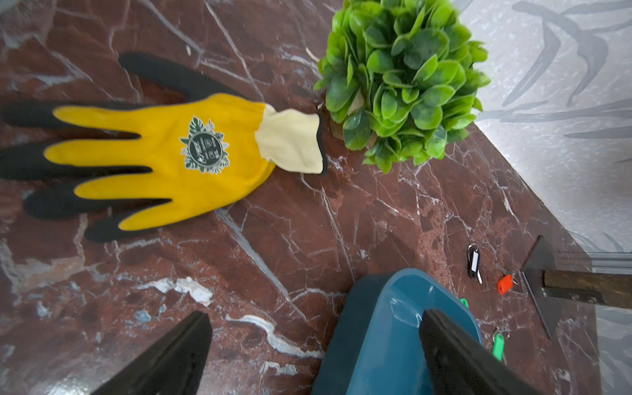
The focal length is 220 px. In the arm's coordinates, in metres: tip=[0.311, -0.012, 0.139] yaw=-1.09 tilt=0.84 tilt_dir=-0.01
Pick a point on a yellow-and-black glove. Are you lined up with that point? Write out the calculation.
Yellow-and-black glove: at (209, 147)
Where the gripper would land if lowered vertically: (249, 286)
Offset right in the image ≈ -0.047 m
Offset up in the image ≈ 0.113 m
Image right, in the arm's axes = (cos(yaw), sin(yaw)) = (cos(-1.09), sin(-1.09)) = (0.462, -0.887)
Image up, in the arm's axes = (-sin(yaw), cos(yaw)) = (0.887, 0.462)
Move = offset right × image right + offset up × image up = -0.047 × (0.462, -0.887) + 0.113 × (0.887, 0.462) = (0.079, 0.094) m
New position = tip + move = (0.311, -0.012) + (0.079, 0.094) = (0.390, 0.082) m
Length of the move = √(0.079² + 0.094²) = 0.123 m
Lined up (within 0.02 m)? 0.123 ≥ 0.02, so no
